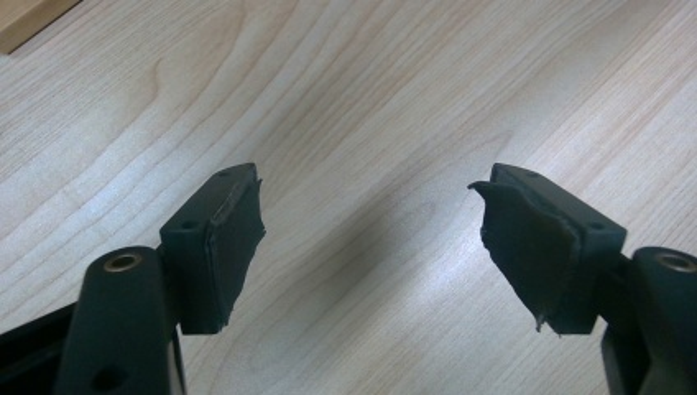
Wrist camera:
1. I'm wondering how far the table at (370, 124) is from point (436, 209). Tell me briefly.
I get 4.8 cm.
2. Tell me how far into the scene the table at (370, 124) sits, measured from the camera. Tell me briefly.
It's about 16.2 cm away.
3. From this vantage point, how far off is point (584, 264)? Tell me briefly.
It's roughly 7.2 cm from the lens.
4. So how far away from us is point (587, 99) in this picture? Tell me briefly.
Roughly 16.9 cm.
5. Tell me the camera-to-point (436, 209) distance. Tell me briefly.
I'd estimate 15.9 cm.
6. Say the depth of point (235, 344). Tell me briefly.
Maybe 14.8 cm.
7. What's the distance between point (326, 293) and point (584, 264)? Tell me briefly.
Looks like 10.2 cm.
